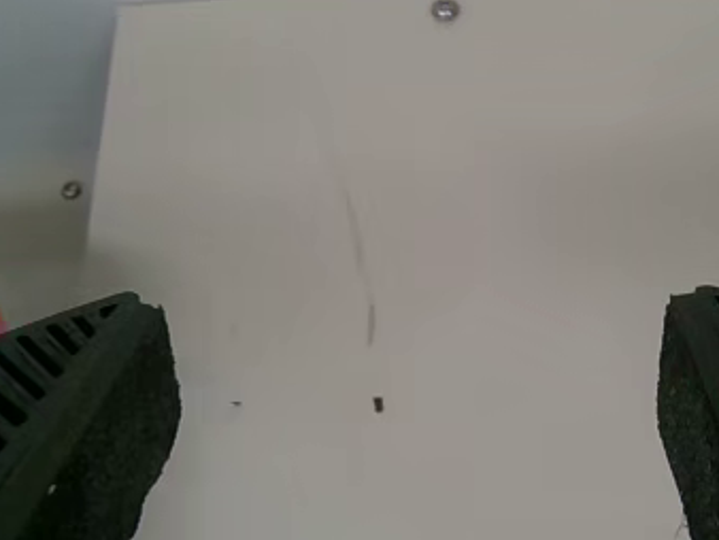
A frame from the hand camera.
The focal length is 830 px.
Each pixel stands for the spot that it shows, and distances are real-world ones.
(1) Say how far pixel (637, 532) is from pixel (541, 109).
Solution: about 19.7 cm
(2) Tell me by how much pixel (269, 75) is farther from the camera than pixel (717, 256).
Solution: about 6.7 cm
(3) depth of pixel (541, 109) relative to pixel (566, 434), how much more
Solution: about 6.3 cm
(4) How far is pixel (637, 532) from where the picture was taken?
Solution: about 31.0 cm
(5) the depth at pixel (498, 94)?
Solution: about 39.7 cm
